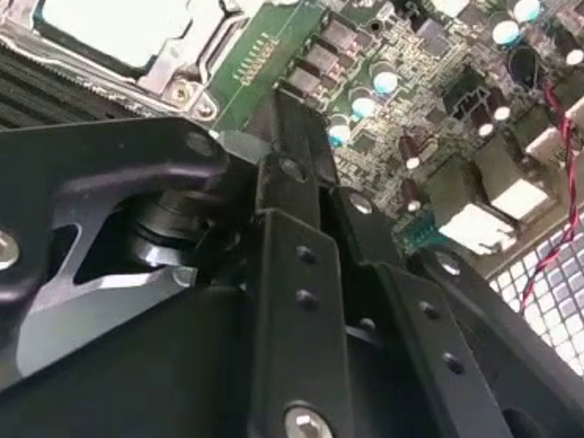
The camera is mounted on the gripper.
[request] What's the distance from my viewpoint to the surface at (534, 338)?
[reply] About 112 mm.
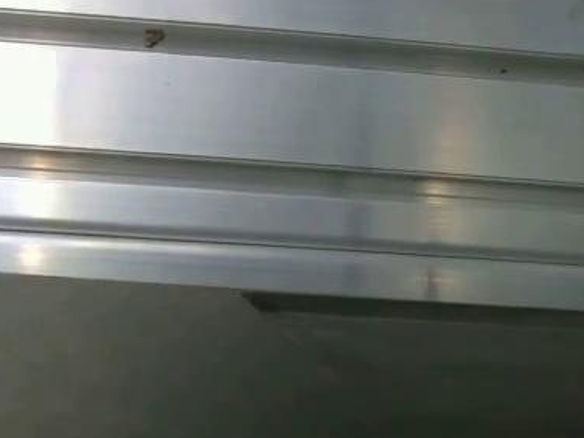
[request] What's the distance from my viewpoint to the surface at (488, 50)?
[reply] About 205 mm.
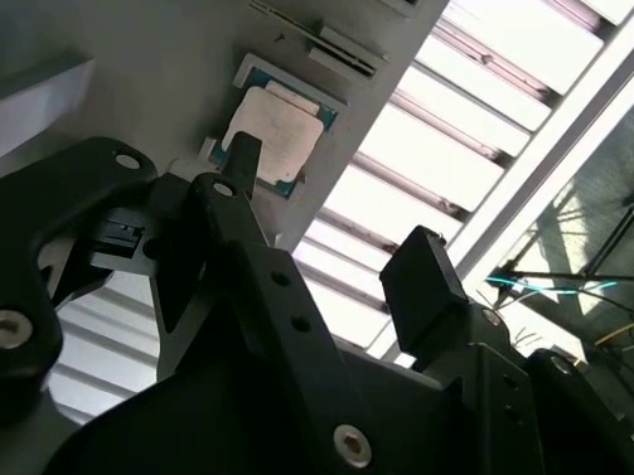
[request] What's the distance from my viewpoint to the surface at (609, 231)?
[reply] About 1251 mm.
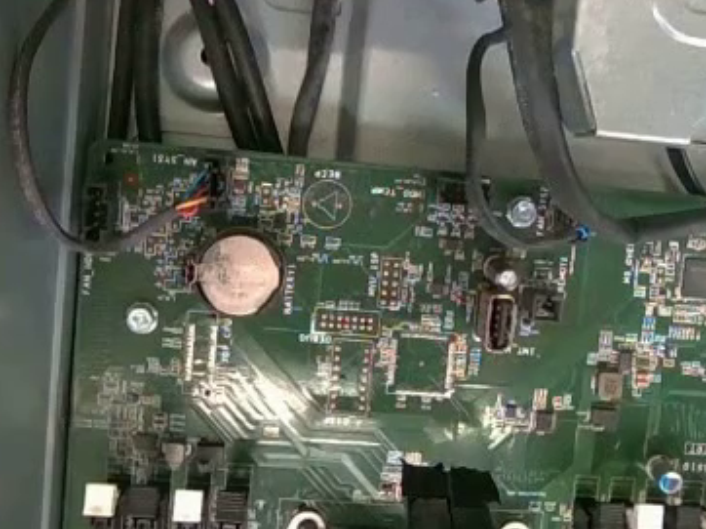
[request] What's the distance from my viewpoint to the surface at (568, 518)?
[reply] About 216 mm.
